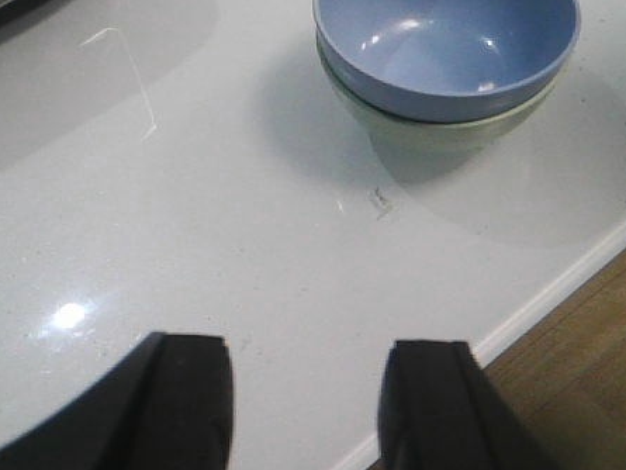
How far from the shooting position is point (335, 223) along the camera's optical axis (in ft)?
1.24

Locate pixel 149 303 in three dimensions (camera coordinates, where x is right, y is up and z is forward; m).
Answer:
(-0.086, -0.036, 0.363)

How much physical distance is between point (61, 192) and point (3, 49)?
0.432ft

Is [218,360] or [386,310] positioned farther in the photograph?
[386,310]

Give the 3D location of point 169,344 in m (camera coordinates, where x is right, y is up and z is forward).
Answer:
(-0.023, -0.017, 0.111)

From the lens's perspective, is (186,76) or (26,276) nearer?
(26,276)

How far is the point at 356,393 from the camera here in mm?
332

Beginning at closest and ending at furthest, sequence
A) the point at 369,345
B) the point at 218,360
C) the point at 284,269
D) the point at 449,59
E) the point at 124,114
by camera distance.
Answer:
the point at 218,360 → the point at 369,345 → the point at 284,269 → the point at 449,59 → the point at 124,114

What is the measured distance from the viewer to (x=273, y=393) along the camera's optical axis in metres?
0.34

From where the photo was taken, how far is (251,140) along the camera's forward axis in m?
0.41

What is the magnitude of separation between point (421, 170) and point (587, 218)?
9.1 centimetres

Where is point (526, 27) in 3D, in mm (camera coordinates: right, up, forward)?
(117, 114, 379)

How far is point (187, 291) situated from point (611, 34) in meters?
0.30

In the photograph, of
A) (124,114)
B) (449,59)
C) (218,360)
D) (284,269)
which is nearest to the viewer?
(218,360)

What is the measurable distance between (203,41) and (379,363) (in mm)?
245

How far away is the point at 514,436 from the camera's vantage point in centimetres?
8.9

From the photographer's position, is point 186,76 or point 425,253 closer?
point 425,253

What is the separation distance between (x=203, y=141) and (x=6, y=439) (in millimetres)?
191

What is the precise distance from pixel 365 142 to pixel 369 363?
132 mm

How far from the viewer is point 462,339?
1.107ft

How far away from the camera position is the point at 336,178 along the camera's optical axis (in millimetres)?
391

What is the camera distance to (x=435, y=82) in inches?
15.54

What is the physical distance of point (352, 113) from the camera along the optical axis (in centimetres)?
35.7
